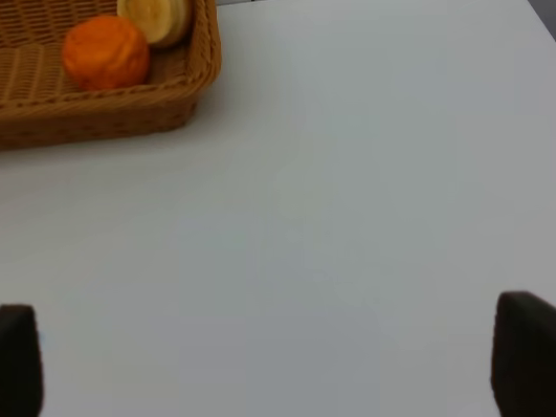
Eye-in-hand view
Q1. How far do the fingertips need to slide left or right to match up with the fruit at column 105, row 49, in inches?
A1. Close to 4.7 inches left.

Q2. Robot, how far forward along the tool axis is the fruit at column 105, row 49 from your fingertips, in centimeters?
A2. 42.9 centimeters or so.

